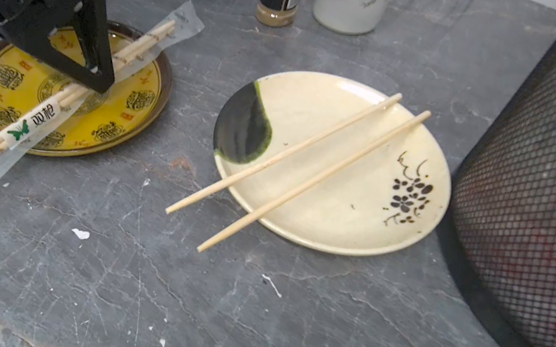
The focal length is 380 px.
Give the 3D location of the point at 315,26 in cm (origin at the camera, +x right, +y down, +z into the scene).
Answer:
(2.9, -13.1, 40.2)

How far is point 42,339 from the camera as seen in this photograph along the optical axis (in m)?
0.163

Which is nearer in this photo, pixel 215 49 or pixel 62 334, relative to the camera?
pixel 62 334

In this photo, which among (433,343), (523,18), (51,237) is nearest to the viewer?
(51,237)

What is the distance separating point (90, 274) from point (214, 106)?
0.523 ft

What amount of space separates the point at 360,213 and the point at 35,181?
212mm

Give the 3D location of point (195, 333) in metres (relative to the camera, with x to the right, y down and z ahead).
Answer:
(-0.043, 0.078, 0.188)

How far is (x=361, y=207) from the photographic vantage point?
0.866ft

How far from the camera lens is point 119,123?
0.261 metres

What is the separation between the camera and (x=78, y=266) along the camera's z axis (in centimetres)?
19.1

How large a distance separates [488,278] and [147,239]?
7.32 inches

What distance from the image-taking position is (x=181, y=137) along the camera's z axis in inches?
10.71

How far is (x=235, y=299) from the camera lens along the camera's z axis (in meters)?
0.206

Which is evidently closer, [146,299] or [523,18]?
[146,299]

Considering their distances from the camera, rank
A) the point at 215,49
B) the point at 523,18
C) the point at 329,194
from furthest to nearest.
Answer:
the point at 523,18
the point at 215,49
the point at 329,194

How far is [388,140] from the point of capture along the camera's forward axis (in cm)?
29.8

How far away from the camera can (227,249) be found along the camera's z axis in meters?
0.224

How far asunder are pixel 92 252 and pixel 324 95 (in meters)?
0.205

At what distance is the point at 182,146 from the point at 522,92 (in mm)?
190

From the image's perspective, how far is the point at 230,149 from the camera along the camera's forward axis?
0.854ft

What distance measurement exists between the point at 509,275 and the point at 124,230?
204mm

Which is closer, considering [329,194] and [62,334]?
[62,334]

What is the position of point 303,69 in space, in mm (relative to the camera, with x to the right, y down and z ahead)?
(17, -83, 354)
